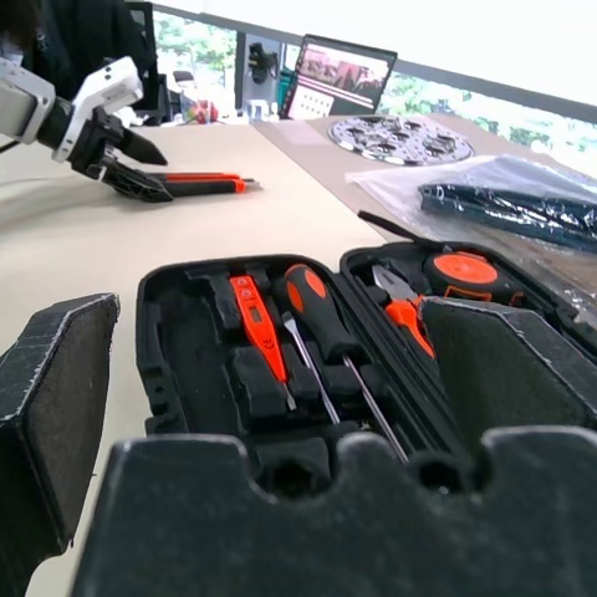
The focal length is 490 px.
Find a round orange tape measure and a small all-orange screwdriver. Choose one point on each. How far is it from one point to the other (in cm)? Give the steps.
Round orange tape measure: pixel (458, 274), depth: about 36.5 cm
Small all-orange screwdriver: pixel (259, 326), depth: about 31.9 cm
Difference in the image plane: about 15.5 cm
Depth difference = 36.5 - 31.9 = 4.6 cm
Straight-line distance = sqrt(difference in the image plane^2 + depth difference^2) = sqrt(15.5^2 + 4.6^2) = 16.2 cm
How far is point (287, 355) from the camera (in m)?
0.304
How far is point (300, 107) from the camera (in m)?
1.120
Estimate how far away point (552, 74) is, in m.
0.831
